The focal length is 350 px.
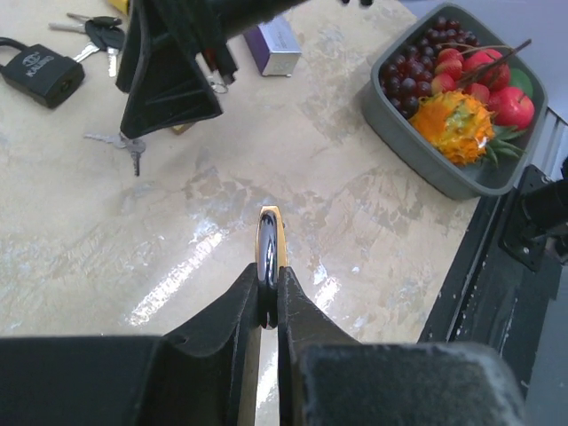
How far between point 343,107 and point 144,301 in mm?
367

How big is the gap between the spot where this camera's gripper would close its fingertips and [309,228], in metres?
0.26

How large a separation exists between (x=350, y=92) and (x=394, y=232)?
0.732 feet

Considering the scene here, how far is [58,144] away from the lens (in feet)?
1.13

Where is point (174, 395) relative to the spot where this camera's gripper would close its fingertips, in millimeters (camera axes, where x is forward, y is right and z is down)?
(-104, -7, -1)

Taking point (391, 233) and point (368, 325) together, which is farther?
point (391, 233)

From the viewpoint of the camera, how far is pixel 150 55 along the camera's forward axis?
21.9cm

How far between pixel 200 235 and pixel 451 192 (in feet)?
1.15

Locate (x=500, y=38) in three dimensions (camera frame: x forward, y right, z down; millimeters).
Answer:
(612, 378, -317)

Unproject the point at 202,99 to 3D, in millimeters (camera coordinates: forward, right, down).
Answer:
(255, -64, -86)

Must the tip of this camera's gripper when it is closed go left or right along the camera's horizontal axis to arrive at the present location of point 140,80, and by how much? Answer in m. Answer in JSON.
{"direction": "left", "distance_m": 0.092}

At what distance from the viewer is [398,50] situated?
1.691ft

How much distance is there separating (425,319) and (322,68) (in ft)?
1.25

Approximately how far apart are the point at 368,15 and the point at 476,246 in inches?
17.23

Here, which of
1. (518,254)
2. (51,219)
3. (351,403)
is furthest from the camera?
(518,254)

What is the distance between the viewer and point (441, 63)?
1.748 feet

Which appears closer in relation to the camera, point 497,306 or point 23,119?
point 23,119

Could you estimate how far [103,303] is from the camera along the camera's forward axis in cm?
30.6

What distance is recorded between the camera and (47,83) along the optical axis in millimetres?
334

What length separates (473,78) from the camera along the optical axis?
1.674ft

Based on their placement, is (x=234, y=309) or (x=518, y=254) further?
(x=518, y=254)

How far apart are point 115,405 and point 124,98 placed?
0.42 meters

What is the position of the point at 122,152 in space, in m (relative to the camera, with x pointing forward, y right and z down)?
(0.364, -0.177, -0.067)

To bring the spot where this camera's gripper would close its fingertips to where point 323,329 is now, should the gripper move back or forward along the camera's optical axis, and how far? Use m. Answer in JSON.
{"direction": "back", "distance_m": 0.067}

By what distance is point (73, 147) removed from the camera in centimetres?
34.7

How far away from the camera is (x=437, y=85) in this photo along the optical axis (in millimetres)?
498

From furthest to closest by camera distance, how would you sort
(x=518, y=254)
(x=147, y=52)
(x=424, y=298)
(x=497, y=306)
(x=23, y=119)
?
1. (x=518, y=254)
2. (x=497, y=306)
3. (x=424, y=298)
4. (x=23, y=119)
5. (x=147, y=52)
